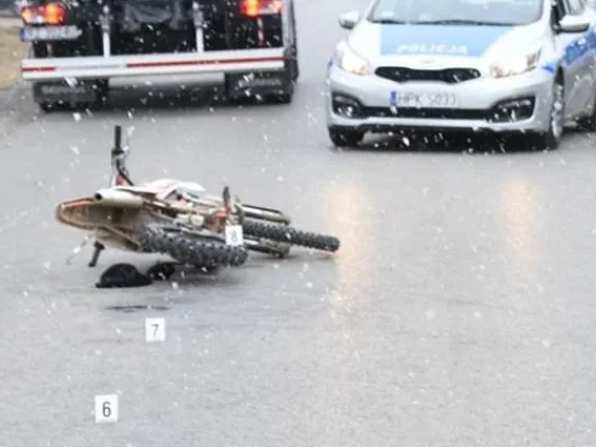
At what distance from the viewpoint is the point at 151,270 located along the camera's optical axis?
11.4m

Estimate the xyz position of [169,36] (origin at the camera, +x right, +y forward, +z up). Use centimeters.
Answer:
(-143, 2327, 209)

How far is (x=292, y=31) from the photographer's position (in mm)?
25190

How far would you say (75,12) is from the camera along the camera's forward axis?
22.5m

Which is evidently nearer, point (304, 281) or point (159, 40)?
point (304, 281)

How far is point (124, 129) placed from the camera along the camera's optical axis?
68.3 ft

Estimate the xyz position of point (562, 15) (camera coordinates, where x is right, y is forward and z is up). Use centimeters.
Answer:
(243, 1904, 191)

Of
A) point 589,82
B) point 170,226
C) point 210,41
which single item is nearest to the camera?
point 170,226

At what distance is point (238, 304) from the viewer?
1060 cm

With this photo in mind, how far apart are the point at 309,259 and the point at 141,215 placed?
1408mm

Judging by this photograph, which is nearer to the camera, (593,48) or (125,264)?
(125,264)

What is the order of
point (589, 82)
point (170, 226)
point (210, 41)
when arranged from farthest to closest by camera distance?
1. point (210, 41)
2. point (589, 82)
3. point (170, 226)

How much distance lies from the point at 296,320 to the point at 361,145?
861 cm

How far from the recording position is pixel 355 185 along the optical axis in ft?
50.9

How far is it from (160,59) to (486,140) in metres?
4.50

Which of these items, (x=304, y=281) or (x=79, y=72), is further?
(x=79, y=72)

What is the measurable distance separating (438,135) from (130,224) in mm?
8377

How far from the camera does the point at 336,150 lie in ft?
59.5

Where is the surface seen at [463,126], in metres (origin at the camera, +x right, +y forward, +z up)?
(1.40, 17.59, 0.82)

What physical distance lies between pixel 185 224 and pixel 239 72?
1136cm

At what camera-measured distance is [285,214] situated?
13.6m

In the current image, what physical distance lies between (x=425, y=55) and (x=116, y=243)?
7.09m

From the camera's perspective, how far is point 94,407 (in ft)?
27.1
